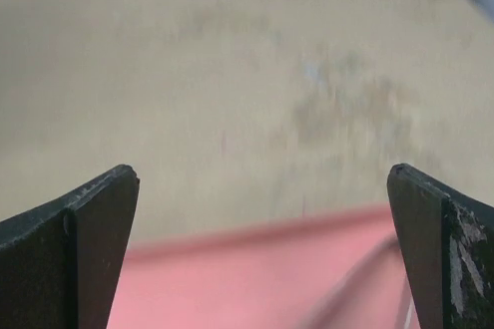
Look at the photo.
What is the Euclidean distance from the gripper fingertips to the pink tray @ column 254, row 292? [mm] Return JSON.
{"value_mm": 92}
